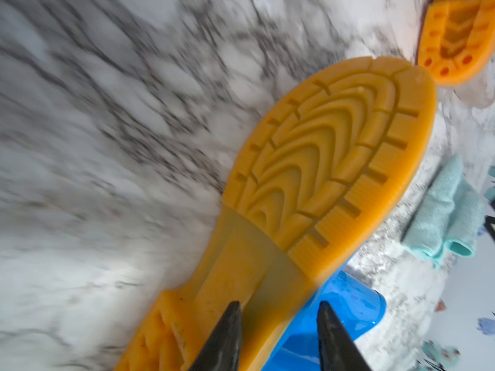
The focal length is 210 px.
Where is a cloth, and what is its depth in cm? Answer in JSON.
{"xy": [446, 222], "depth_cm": 35.4}
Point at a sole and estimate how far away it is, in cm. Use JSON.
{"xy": [328, 161], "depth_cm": 9.6}
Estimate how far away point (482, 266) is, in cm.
62.1
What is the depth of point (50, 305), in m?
0.099
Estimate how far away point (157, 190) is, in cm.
11.6
